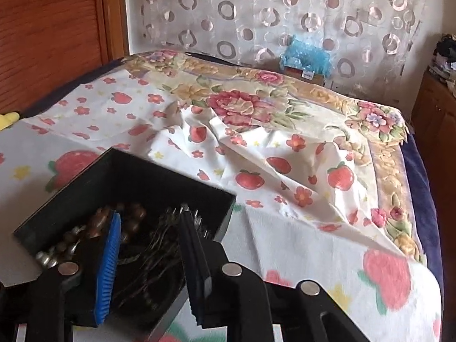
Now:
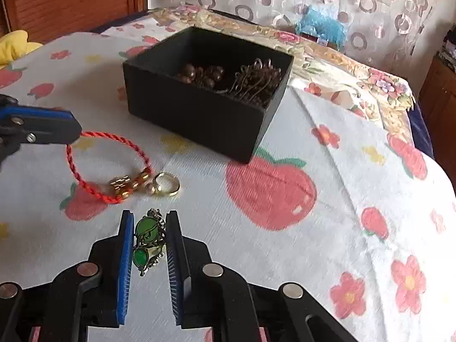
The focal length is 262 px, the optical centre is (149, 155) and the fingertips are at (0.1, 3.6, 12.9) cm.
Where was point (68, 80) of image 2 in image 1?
out of view
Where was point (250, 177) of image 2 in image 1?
out of view
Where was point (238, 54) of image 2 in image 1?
[167, 186]
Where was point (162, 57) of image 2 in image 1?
[72, 200]
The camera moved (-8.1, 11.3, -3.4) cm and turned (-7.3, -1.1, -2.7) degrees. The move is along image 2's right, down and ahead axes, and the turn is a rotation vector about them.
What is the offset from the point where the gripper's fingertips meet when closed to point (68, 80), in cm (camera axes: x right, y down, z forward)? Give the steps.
Match in image 1: out of view, so can't triangulate
Depth by eye ≈ 31.2 cm
Right of the camera ≈ -10.4 cm
Down from the camera ≈ -9.5 cm
From the fingertips = (right, down, depth) − fingertips = (-10.4, -9.5, 31.2) − (0.1, 3.6, 12.9) = (-10.5, -13.1, 18.3) cm
Would closing now pinch that exact spot? no
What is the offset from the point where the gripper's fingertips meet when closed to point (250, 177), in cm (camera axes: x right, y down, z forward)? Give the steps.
Match in image 1: out of view, so can't triangulate
Depth by eye ≈ 19.5 cm
Right of the camera ≈ 8.0 cm
Down from the camera ≈ 1.8 cm
From the fingertips = (right, down, depth) − fingertips = (8.0, 1.8, 19.5) − (0.1, 3.6, 12.9) = (7.9, -1.8, 6.6) cm
Would closing now pinch that exact spot? no
